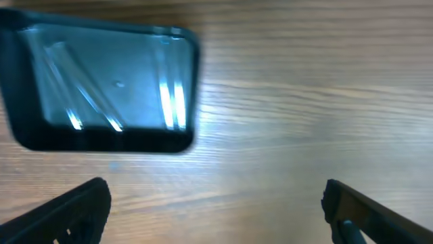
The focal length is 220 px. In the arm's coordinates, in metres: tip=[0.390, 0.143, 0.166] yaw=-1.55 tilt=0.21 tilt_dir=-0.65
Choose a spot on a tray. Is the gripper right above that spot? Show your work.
Tray: at (27, 132)
Going straight down, the gripper lands at: (197, 100)
Offset right in the picture ≈ -0.185 m
Offset up in the picture ≈ -0.028 m
Picture right, in the arm's axes = (cos(yaw), sin(yaw)) = (cos(-1.55), sin(-1.55)) = (0.021, -1.000)
Picture up, in the arm's axes = (-sin(yaw), cos(yaw)) = (1.000, 0.021)
Move = offset right × picture right + offset up × picture up = -0.185 × (0.021, -1.000) + (-0.028) × (1.000, 0.021) = (-0.032, 0.184) m
Target = tip + move = (0.390, 0.143) + (-0.032, 0.184) = (0.358, 0.327) m
Length of the move = √((-0.032)² + 0.184²) = 0.187 m
Lined up (within 0.02 m)? 0.187 ≥ 0.02, so no
